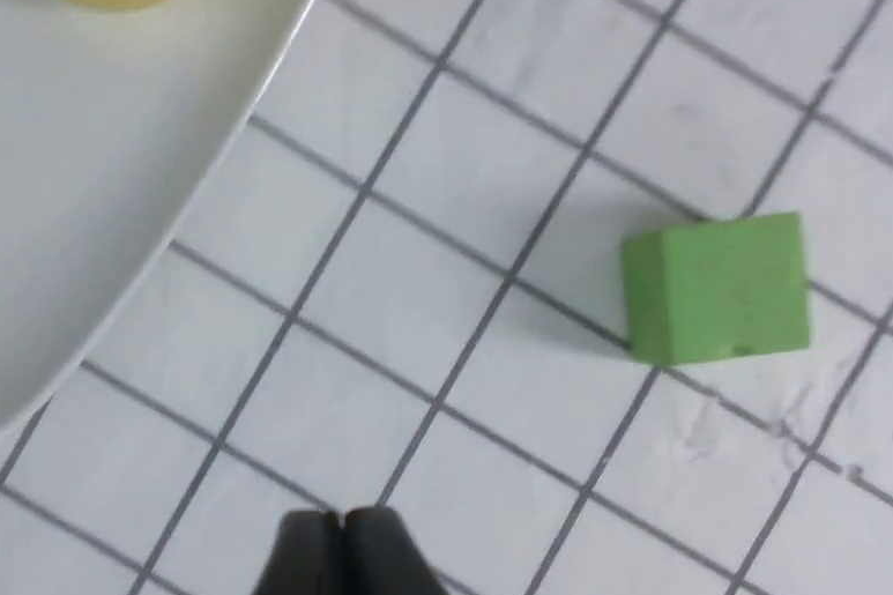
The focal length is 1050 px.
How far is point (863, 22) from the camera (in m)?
0.301
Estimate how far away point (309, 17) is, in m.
0.305
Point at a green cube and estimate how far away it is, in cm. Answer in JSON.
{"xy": [712, 273], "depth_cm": 26.6}
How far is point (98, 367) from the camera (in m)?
0.303
